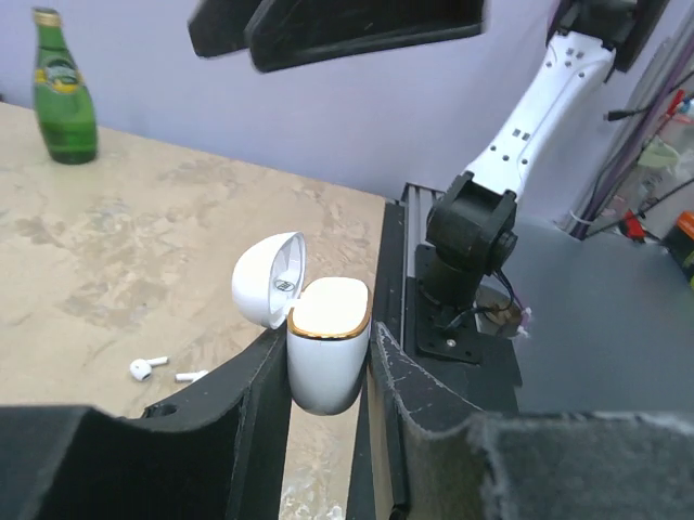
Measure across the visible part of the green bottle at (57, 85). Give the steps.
True size: about 5.8 cm
Opposite edges: (34, 93), (81, 79)
Apparent size = sqrt((81 - 34)^2 + (93 - 79)^2) = 49 px
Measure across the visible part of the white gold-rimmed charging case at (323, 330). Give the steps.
True size: about 5.0 cm
Opposite edges: (267, 239), (359, 389)
Apparent size = sqrt((359 - 267)^2 + (389 - 239)^2) = 176 px
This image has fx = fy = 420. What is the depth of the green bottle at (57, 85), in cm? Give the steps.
Distance = focal length * true size / apparent size = 420 * 5.8 / 49 = 49.7 cm
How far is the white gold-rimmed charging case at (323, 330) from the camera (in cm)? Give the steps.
Distance = focal length * true size / apparent size = 420 * 5.0 / 176 = 11.9 cm
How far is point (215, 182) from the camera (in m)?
0.63
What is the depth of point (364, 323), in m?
0.12
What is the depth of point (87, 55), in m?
0.68
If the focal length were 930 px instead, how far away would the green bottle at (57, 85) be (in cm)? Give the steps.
Distance = focal length * true size / apparent size = 930 * 5.8 / 49 = 110.1 cm
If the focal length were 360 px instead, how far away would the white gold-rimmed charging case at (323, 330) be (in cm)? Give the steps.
Distance = focal length * true size / apparent size = 360 * 5.0 / 176 = 10.2 cm
